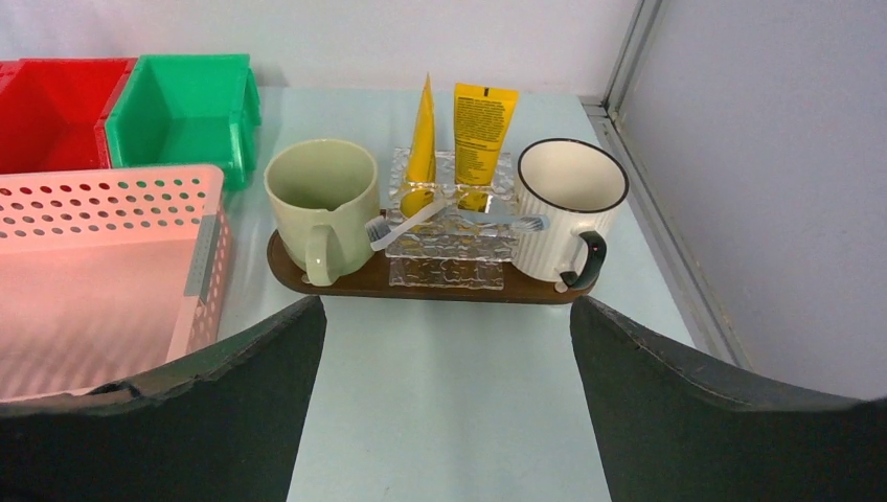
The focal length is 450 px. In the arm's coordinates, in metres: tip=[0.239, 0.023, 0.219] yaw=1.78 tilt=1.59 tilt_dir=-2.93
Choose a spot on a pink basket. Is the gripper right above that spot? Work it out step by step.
Pink basket: at (115, 235)
Where the gripper would land: (436, 479)
Offset right in the image ≈ -0.310 m
Offset up in the image ≈ 0.204 m
Image right, in the arm's axes = (cos(yaw), sin(yaw)) = (cos(1.78), sin(1.78)) = (-0.208, 0.978)
Image up, in the arm's axes = (-sin(yaw), cos(yaw)) = (-0.978, -0.208)
Move = offset right × image right + offset up × image up = -0.310 × (-0.208, 0.978) + 0.204 × (-0.978, -0.208) = (-0.135, -0.346) m
Goal = tip + move = (0.239, 0.023) + (-0.135, -0.346) = (0.104, -0.323) m
Length of the move = √((-0.135)² + (-0.346)²) = 0.371 m
Lined up (within 0.02 m)? 0.371 ≥ 0.02, so no
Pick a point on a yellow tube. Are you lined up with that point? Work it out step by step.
Yellow tube: at (484, 105)
Where the gripper would land: (436, 479)
Offset right in the image ≈ 0.028 m
Offset up in the image ≈ 0.211 m
Image right, in the arm's axes = (cos(yaw), sin(yaw)) = (cos(1.78), sin(1.78)) = (-0.208, 0.978)
Image up, in the arm's axes = (-sin(yaw), cos(yaw)) = (-0.978, -0.208)
Move = offset right × image right + offset up × image up = 0.028 × (-0.208, 0.978) + 0.211 × (-0.978, -0.208) = (-0.212, -0.017) m
Goal = tip + move = (0.239, 0.023) + (-0.212, -0.017) = (0.027, 0.006) m
Length of the move = √((-0.212)² + (-0.017)²) = 0.213 m
Lined up (within 0.02 m)? 0.213 ≥ 0.02, so no
